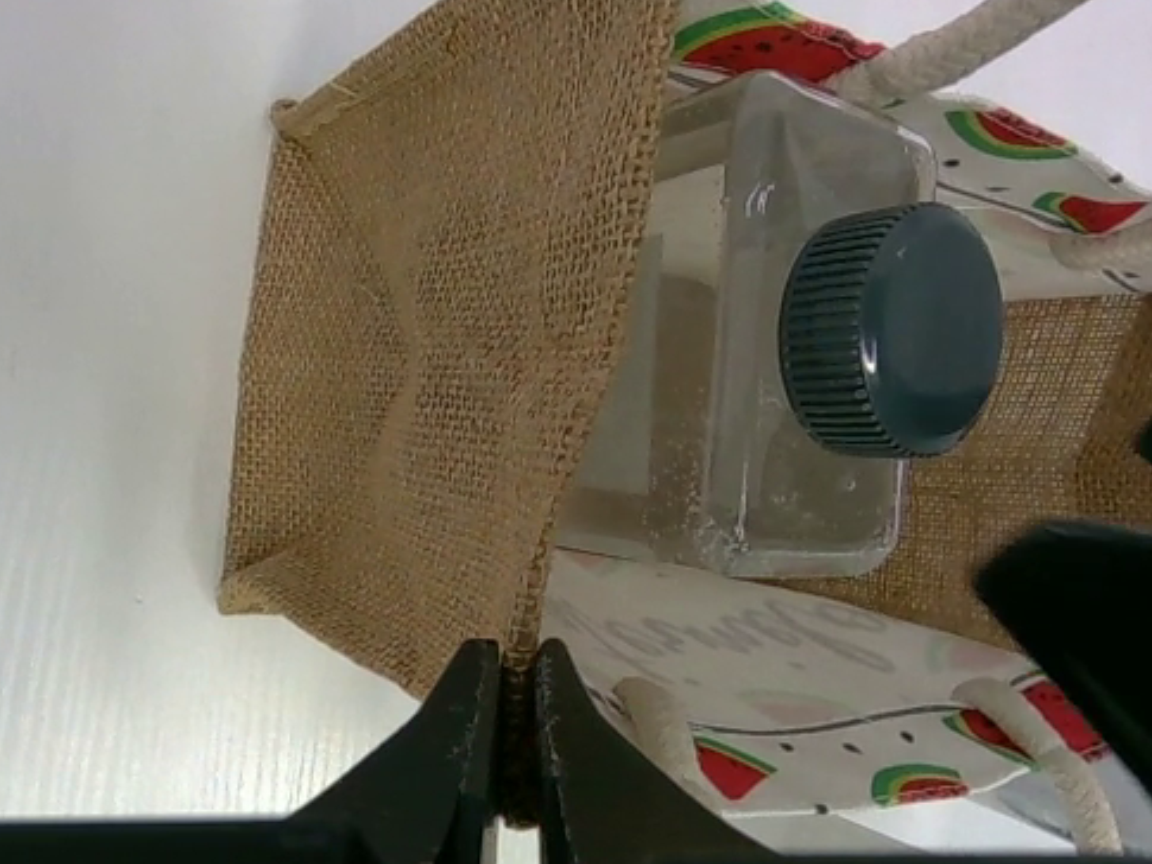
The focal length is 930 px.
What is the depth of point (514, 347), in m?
0.154
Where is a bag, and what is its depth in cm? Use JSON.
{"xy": [459, 186], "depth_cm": 17.0}
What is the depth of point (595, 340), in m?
0.137
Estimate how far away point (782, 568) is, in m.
0.150
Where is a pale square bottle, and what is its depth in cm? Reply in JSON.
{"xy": [813, 342], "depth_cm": 13.1}
